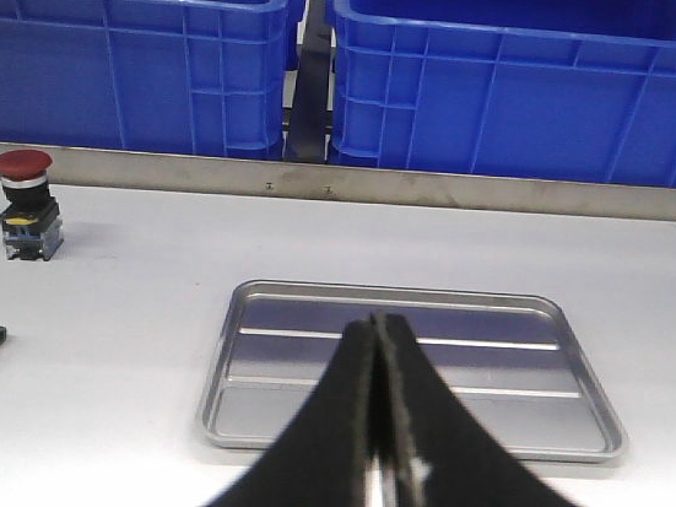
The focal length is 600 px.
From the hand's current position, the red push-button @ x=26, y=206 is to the left.
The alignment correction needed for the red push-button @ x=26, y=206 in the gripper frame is 251 mm left and 89 mm down.
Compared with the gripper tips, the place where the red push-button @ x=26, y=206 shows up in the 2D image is higher.
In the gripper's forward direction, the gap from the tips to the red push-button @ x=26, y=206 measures 311 mm.
